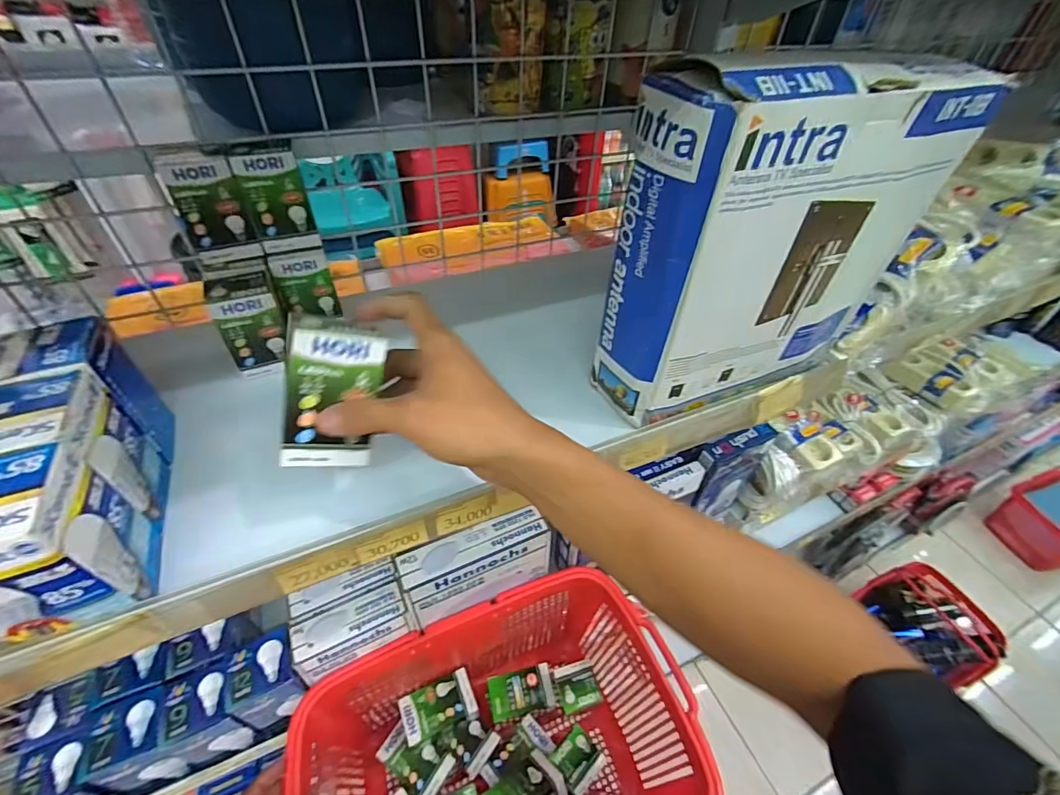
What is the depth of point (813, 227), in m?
0.33
